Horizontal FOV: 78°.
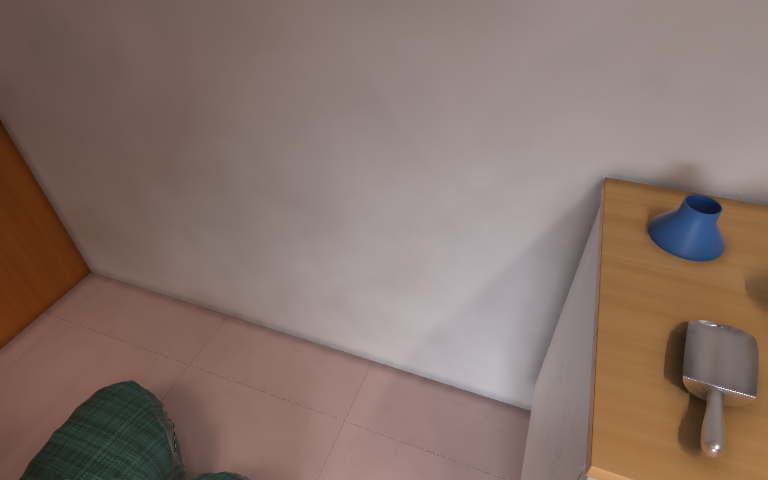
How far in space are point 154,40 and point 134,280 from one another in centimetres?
113.9

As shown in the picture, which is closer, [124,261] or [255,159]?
[255,159]

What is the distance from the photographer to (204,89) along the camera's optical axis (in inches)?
45.70

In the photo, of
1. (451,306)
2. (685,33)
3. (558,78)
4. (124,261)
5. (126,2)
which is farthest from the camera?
(124,261)

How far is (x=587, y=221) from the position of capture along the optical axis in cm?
101.1

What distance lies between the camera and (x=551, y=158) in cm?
95.0

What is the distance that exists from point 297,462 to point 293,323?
0.472 metres

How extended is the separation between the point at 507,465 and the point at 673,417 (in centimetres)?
95.2

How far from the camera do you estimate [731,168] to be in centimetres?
84.0

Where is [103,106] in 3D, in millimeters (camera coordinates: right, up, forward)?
(-792, 377, 1332)

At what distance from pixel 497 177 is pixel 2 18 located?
4.467 feet

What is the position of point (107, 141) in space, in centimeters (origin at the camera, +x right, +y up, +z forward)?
(-83.5, 29.8, 142.5)

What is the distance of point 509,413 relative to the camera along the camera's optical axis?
1.513 m

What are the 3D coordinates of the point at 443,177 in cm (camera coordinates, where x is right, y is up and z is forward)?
(13.5, 14.2, 107.2)

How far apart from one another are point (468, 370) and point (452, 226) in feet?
1.893

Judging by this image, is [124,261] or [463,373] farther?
[124,261]

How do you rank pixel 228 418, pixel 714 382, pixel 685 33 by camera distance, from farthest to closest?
pixel 228 418
pixel 685 33
pixel 714 382

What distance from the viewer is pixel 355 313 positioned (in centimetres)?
152.6

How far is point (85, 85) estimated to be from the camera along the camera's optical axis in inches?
51.36

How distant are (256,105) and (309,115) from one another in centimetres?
14.3

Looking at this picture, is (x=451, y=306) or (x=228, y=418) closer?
(x=451, y=306)

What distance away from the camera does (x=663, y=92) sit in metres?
0.803

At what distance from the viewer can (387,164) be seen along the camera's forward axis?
1.105 m
